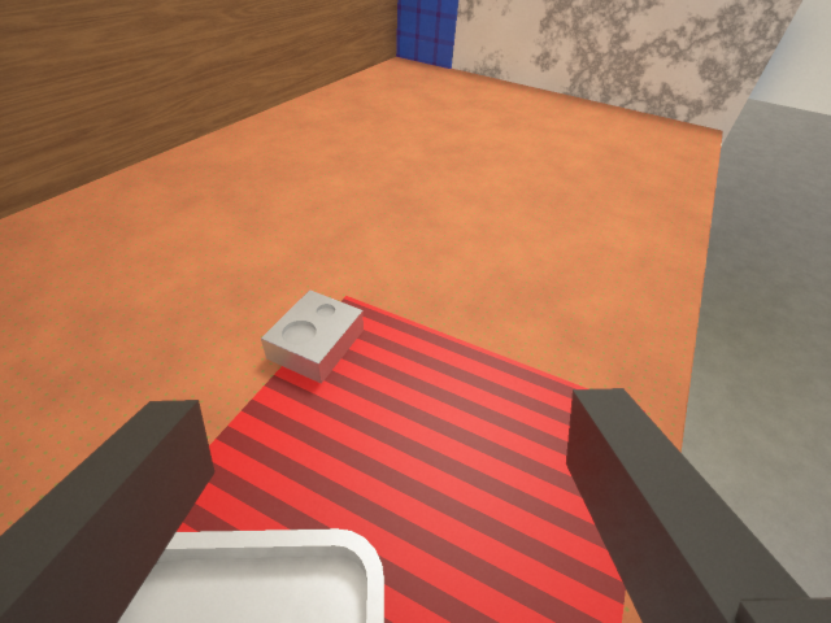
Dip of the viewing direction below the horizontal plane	44°
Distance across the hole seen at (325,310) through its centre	0.7 inches
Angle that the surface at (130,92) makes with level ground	90°
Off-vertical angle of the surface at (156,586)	90°
